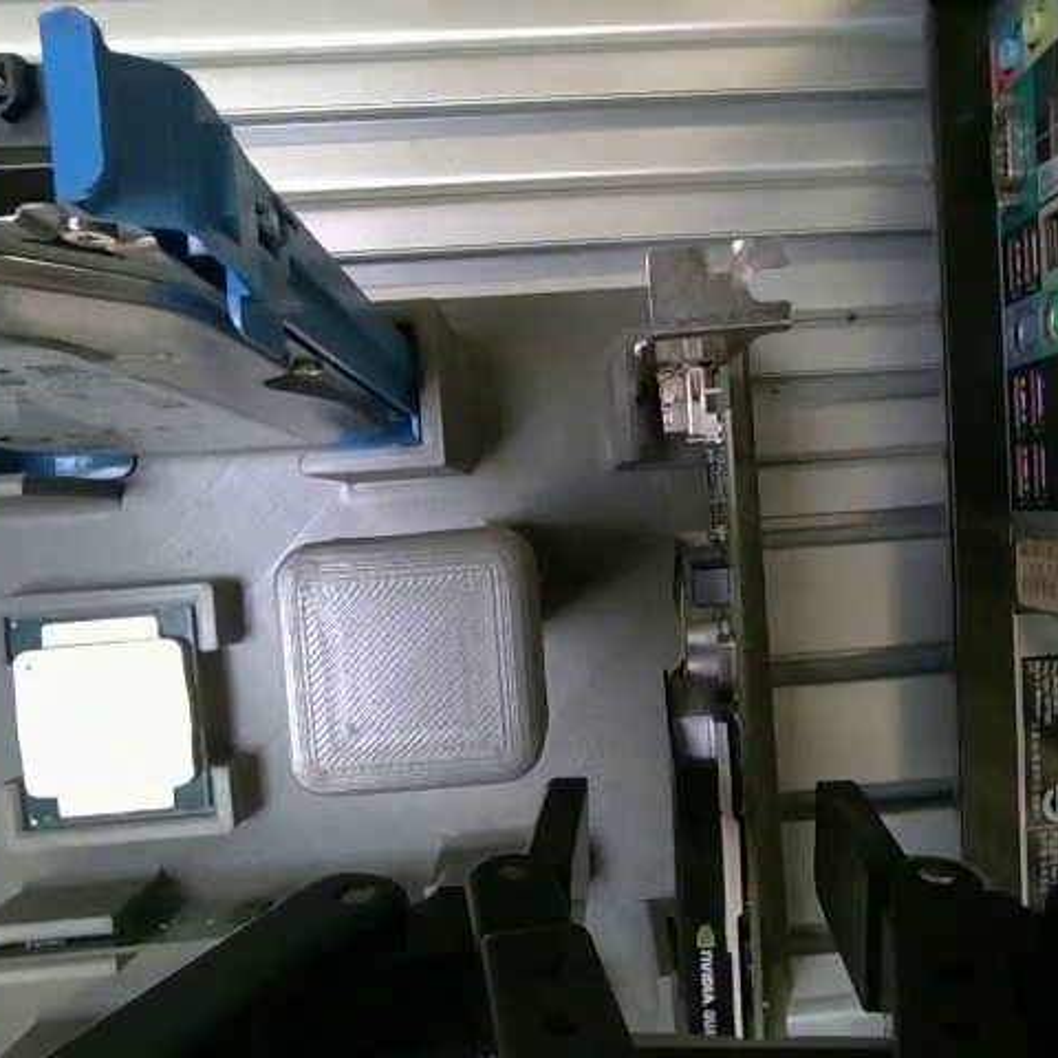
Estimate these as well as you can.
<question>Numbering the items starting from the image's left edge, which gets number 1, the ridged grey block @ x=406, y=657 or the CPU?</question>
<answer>The CPU.</answer>
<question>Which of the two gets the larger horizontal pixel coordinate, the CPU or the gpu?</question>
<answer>The gpu.</answer>
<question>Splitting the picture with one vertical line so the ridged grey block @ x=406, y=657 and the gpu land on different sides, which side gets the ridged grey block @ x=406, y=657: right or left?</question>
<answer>Left.</answer>
